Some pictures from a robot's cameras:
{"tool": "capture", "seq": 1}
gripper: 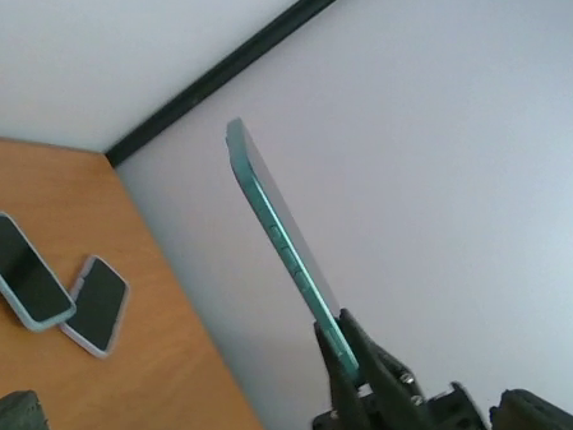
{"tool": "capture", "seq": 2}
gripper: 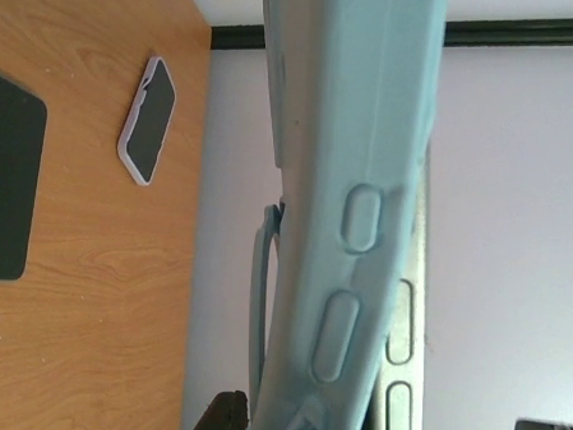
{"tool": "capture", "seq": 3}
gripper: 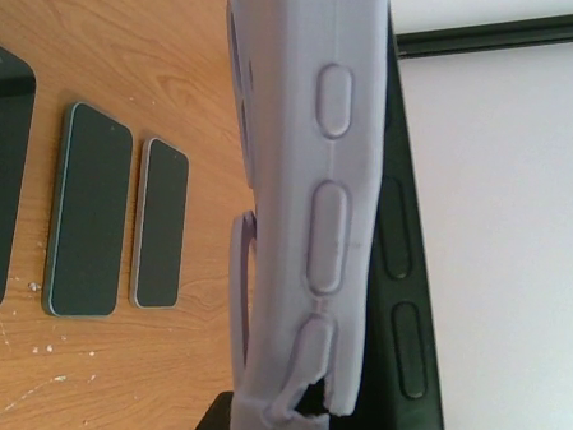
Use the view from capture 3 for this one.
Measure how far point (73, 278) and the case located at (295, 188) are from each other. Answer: Roughly 316 millimetres.
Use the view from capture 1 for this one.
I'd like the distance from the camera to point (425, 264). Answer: Somewhere near 835 millimetres.
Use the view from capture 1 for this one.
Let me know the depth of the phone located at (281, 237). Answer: Maybe 216 millimetres.
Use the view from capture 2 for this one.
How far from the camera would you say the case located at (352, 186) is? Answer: It's 50 millimetres away.
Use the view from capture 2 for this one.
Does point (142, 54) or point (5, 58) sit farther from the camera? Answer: It would be point (142, 54).
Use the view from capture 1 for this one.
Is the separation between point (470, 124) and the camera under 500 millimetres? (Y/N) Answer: N
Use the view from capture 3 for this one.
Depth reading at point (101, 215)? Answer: Looks like 357 millimetres.
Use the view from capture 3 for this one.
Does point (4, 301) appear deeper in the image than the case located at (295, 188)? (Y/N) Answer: Y
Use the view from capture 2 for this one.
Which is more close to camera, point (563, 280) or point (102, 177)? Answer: Going with point (102, 177).
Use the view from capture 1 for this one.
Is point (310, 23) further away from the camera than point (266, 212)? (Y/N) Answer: Y
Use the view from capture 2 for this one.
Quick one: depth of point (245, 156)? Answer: The depth is 851 millimetres.
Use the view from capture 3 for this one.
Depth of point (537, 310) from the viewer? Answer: It's roughly 717 millimetres from the lens.
